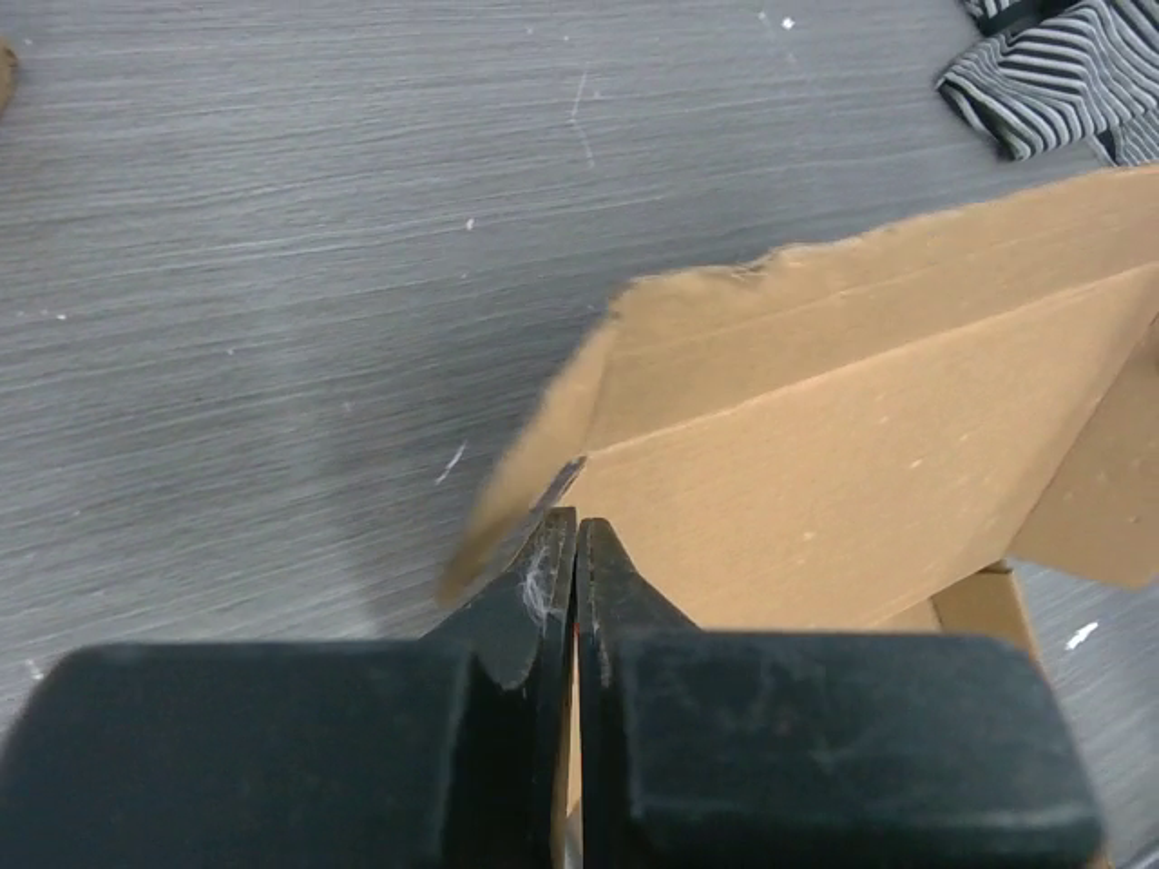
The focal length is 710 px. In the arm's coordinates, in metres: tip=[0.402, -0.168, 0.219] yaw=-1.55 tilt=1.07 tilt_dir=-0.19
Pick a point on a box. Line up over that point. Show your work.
Box: at (823, 433)
Where the gripper would land: (422, 530)
Offset right in the image ≈ 0.090 m
Offset up in the image ≈ 0.028 m
Image right, in the arm's axes = (cos(yaw), sin(yaw)) = (cos(-1.55), sin(-1.55)) = (0.021, -1.000)
Image up, in the arm's axes = (-sin(yaw), cos(yaw)) = (1.000, 0.021)
Move = offset right × image right + offset up × image up = 0.090 × (0.021, -1.000) + 0.028 × (1.000, 0.021) = (0.030, -0.089) m
Target = tip + move = (0.402, -0.168) + (0.030, -0.089) = (0.432, -0.257) m
Distance to move = √(0.030² + (-0.089)²) = 0.094 m
Lined up before the move (within 0.02 m)? 0.094 ≥ 0.02, so no
